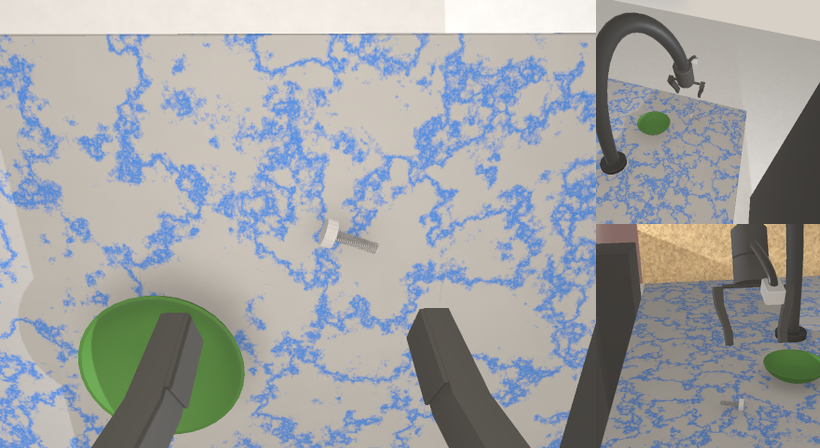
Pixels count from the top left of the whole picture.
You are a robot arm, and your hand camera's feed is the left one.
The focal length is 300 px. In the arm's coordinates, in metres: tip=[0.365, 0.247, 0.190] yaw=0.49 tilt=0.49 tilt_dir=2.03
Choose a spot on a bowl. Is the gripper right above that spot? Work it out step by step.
Bowl: at (125, 346)
Spot straight below the gripper: (299, 227)
Gap right in the image ≈ -0.166 m
Gap up in the image ≈ -0.110 m
Image right, in the arm's axes = (cos(yaw), sin(yaw)) = (cos(0.49), sin(0.49)) = (0.882, 0.471)
Image up, in the arm's axes = (-sin(yaw), cos(yaw)) = (-0.471, 0.882)
Move = gap right · image right + gap up · image up = -0.166 · (0.882, 0.471) + (-0.110) · (-0.471, 0.882) = (-0.095, -0.175) m
Goal = tip + move = (0.365, 0.247) + (-0.095, -0.175) = (0.270, 0.072) m
Distance to move = √((-0.095)² + (-0.175)²) = 0.199 m
Lined up (within 0.02 m)? 0.199 ≥ 0.02, so no
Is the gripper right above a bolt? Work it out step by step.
Bolt: at (334, 235)
Spot straight below the gripper: (299, 227)
Gap right in the image ≈ 0.027 m
Gap up in the image ≈ -0.001 m
Image right, in the arm's axes = (cos(yaw), sin(yaw)) = (cos(0.49), sin(0.49)) = (0.882, 0.471)
Image up, in the arm's axes = (-sin(yaw), cos(yaw)) = (-0.471, 0.882)
Move = gap right · image right + gap up · image up = 0.027 · (0.882, 0.471) + (-0.001) · (-0.471, 0.882) = (0.024, 0.012) m
Goal = tip + move = (0.365, 0.247) + (0.024, 0.012) = (0.389, 0.259) m
Distance to move = √(0.024² + 0.012²) = 0.027 m
Lined up (within 0.02 m)? 0.027 ≥ 0.02, so no
